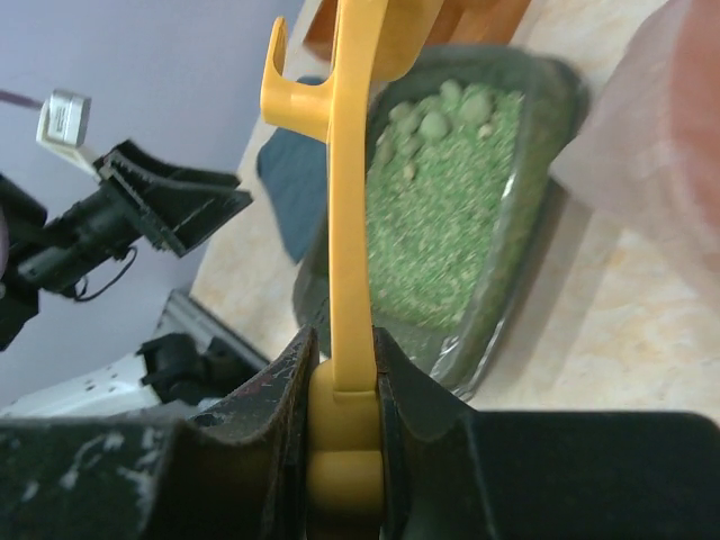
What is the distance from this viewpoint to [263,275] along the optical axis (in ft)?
2.32

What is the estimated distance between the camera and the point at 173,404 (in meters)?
0.60

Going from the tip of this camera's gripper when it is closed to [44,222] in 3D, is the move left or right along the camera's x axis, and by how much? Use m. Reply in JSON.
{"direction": "left", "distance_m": 0.271}

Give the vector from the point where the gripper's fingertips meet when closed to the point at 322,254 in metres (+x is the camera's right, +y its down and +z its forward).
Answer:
(-0.042, -0.043, 0.393)

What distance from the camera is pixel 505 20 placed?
490 mm

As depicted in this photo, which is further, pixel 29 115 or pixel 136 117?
pixel 136 117

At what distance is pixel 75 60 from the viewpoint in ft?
2.21

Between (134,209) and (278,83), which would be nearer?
(278,83)

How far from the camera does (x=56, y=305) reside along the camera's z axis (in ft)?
2.52

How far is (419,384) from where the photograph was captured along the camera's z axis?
9.4cm

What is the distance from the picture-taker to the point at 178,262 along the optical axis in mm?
888

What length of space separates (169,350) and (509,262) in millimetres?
450

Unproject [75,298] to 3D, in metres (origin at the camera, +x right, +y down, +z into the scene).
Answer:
(-0.291, 0.026, 0.448)

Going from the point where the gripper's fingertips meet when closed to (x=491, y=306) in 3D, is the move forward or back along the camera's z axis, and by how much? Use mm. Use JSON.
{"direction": "forward", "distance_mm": 222}

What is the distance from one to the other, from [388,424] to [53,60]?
81.9 centimetres

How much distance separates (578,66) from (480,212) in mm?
180

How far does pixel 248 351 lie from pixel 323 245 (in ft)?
0.81

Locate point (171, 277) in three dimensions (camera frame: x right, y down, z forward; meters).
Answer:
(-0.380, 0.007, 0.888)

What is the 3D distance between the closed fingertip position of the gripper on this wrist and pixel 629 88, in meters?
0.16

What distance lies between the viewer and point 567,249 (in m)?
0.41

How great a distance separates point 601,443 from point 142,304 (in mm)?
946

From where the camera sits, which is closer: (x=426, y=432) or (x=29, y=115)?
(x=426, y=432)

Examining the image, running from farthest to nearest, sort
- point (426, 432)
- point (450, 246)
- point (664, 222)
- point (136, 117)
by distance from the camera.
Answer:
point (136, 117) > point (450, 246) > point (664, 222) > point (426, 432)

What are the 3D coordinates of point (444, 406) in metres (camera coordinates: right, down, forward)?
(0.016, 0.024, 0.081)

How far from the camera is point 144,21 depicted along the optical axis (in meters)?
0.72

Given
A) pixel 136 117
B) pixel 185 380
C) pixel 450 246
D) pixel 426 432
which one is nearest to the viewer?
pixel 426 432

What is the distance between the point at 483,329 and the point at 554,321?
0.08 m
